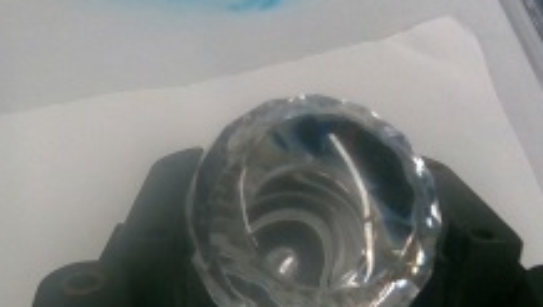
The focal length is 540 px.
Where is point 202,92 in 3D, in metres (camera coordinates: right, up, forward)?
(-0.019, 0.016, 0.147)

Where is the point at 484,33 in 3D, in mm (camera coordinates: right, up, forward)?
(63, 35, 163)

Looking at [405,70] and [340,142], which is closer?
[340,142]

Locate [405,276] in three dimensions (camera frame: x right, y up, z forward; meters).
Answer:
(0.020, -0.019, 0.081)

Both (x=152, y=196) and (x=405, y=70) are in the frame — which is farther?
(x=405, y=70)

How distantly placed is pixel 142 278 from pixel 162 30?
0.311 feet

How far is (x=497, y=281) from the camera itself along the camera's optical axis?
0.08 metres

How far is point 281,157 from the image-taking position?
0.09 meters

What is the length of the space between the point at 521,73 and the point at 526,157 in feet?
0.09

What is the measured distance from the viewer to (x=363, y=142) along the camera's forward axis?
0.09m

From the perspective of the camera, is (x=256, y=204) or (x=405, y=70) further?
(x=405, y=70)

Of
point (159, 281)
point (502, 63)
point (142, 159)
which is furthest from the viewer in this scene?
point (502, 63)

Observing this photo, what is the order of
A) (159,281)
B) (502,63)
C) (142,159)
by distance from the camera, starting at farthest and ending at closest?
(502,63) → (142,159) → (159,281)

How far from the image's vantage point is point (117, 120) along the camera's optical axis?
141 millimetres

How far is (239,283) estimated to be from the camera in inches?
3.15

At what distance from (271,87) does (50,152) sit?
61 mm

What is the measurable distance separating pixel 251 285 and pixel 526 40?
0.13 m

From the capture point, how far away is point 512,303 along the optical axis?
0.07 meters

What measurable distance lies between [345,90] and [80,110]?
0.07 metres

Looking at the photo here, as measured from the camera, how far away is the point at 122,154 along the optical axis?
0.14 m

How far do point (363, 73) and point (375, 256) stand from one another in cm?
8.1

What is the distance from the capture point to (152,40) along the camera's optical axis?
0.15 meters

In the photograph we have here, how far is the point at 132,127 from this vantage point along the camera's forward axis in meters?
0.14
